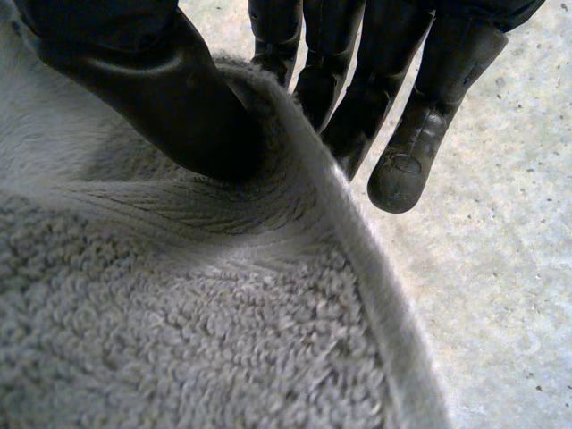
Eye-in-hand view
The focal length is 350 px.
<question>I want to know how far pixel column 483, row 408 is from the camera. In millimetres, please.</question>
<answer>581 mm</answer>
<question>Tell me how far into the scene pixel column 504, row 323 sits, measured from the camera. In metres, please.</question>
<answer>0.557 m</answer>
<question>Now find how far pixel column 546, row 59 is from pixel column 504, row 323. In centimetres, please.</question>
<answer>40.3 cm</answer>
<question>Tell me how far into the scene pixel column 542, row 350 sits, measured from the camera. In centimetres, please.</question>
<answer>54.2 cm</answer>
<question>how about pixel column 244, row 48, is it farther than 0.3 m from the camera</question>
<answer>Yep</answer>
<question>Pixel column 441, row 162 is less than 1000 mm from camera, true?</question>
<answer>Yep</answer>
